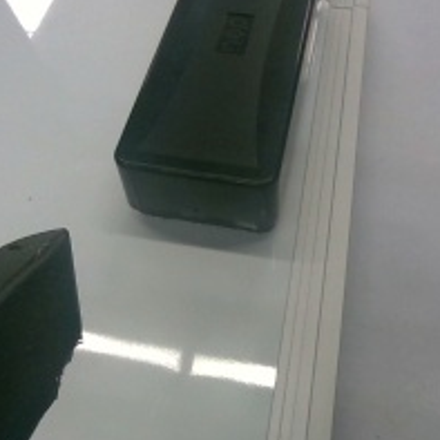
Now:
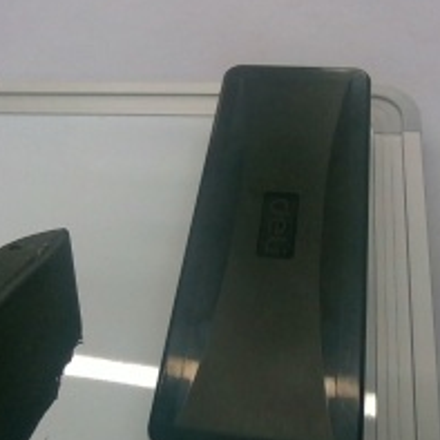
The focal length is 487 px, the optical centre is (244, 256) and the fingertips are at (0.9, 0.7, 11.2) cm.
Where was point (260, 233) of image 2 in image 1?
[220, 38]
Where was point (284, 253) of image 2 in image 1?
[237, 51]
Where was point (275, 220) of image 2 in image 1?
[234, 30]
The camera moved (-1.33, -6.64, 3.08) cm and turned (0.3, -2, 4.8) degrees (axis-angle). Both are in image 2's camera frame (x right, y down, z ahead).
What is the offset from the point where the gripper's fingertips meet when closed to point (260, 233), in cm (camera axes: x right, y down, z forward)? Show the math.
Same point in image 1: (220, 38)
Lens distortion: small
With the camera's turn undone = (220, 38) rotated by (-0.3, 2, -4.8) degrees = (219, 43)
Shift in y = 43 − 233 = -190 px
Pixels from centre = 43 − 256 = -213 px
Depth = (focal length × move down − pixels from centre × move ahead) ÷ shift = (487 × (-6.64) − (-213) × 3.08) ÷ (-190) = (-3233.68 − (-656.04)) ÷ (-190) = -2577.64 ÷ (-190) = 13.6 cm
Right of the camera = (x − centre x) × depth ÷ focal length = (260 − 244) × 13.6 ÷ 487 = 0.4 cm
Down from the camera = (y − centre y) × depth ÷ focal length = (233 − 256) × 13.6 ÷ 487 = -0.6 cm
Offset = (right, down, depth) − fingertips = (0.4, -0.6, 13.6) − (0.9, 0.7, 11.2) = (-0.5, -1.3, 2.4) cm
Is that point where the fingertips would close? no
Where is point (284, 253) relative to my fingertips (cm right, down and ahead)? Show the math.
Same point in image 1: (237, 51)
Lens distortion: small
With the camera's turn undone = (237, 51) rotated by (-0.3, 2, -4.8) degrees = (237, 55)
Shift in y = 55 − 253 = -198 px
Pixels from centre = 55 − 256 = -201 px
Depth = (focal length × move down − pixels from centre × move ahead) ÷ shift = (487 × (-6.64) − (-201) × 3.08) ÷ (-198) = (-3233.68 − (-619.08)) ÷ (-198) = -2614.6 ÷ (-198) = 13.2 cm
Right of the camera = (x − centre x) × depth ÷ focal length = (284 − 244) × 13.2 ÷ 487 = 1.1 cm
Down from the camera = (y − centre y) × depth ÷ focal length = (253 − 256) × 13.2 ÷ 487 = -0.1 cm
Offset = (right, down, depth) − fingertips = (1.1, -0.1, 13.2) − (0.9, 0.7, 11.2) = (0.2, -0.8, 2.0) cm
Is that point where the fingertips would close? no
